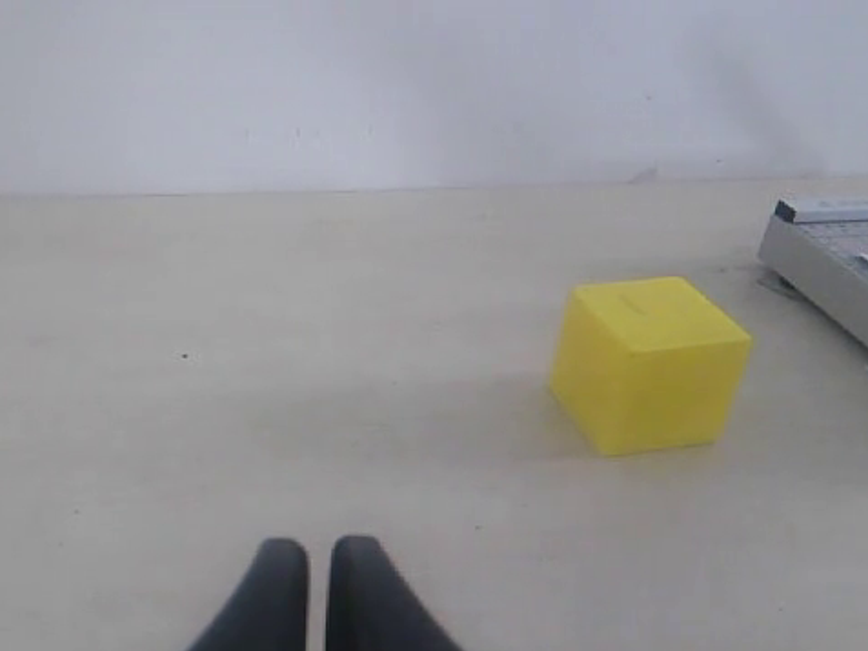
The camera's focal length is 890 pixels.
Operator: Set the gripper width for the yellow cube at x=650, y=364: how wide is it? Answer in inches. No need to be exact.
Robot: 4 inches
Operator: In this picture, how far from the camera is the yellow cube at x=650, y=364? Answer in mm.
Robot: 397 millimeters, roughly.
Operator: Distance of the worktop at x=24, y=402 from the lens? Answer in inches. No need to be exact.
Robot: Roughly 17 inches from the viewpoint.
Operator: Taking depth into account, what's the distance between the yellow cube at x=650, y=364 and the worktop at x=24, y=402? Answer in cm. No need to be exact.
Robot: Looks like 30 centimeters.
